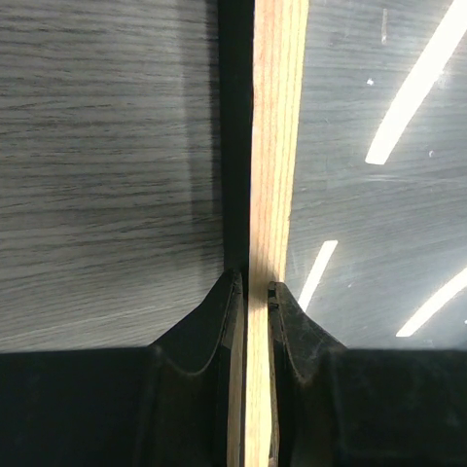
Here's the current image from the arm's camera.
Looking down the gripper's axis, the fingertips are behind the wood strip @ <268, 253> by 0.7 centimetres.
